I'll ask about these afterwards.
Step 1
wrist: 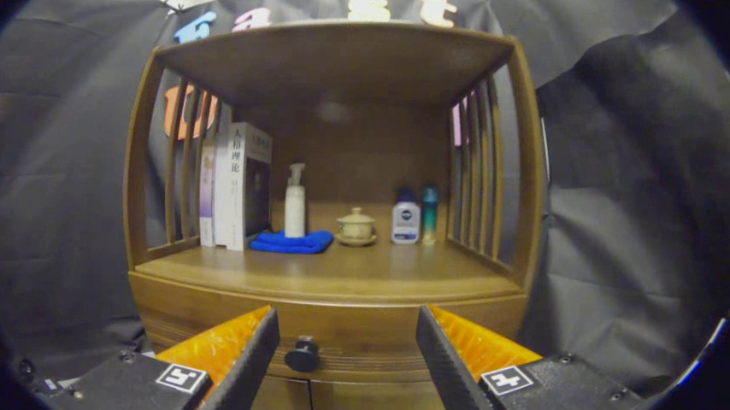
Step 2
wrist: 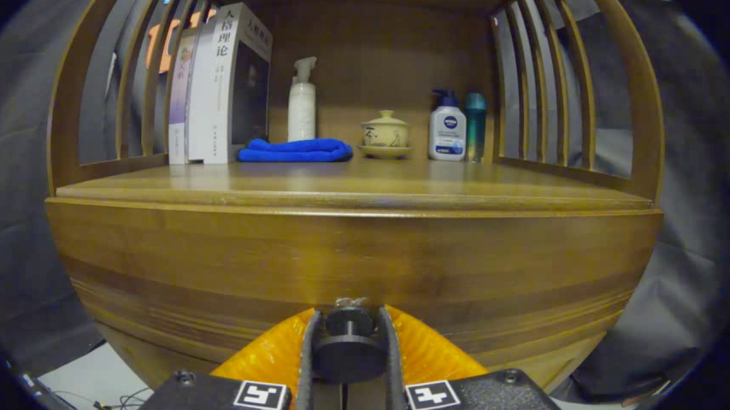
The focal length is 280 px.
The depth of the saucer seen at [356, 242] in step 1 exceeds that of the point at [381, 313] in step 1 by 28 centimetres.
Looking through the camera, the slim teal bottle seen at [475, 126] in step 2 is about 45 centimetres away.
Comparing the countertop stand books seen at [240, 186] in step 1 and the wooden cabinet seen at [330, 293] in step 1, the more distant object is the countertop stand books.
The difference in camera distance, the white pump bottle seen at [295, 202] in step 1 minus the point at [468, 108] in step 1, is 10 centimetres.
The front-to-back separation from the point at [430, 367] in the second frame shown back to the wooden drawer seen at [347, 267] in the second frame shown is 5 centimetres.
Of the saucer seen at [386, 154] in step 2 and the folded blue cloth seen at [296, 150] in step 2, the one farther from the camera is the saucer.
